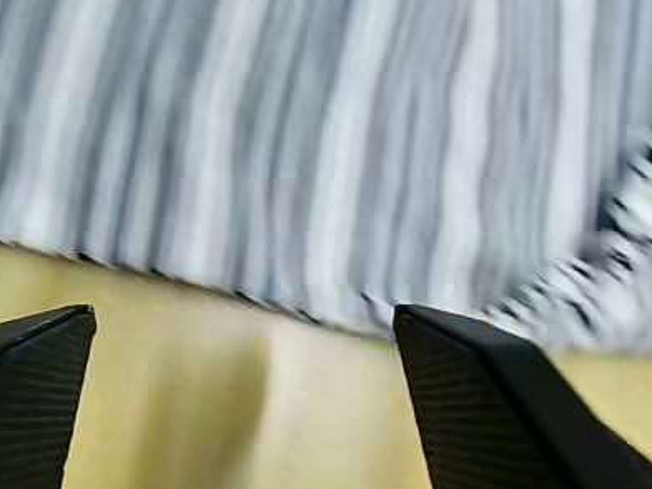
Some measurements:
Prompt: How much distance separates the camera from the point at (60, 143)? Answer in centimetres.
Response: 12.6 cm

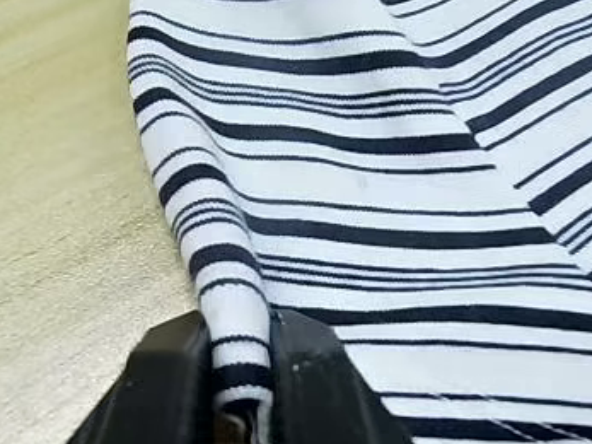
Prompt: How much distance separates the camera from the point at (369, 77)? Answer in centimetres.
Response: 13.3 cm

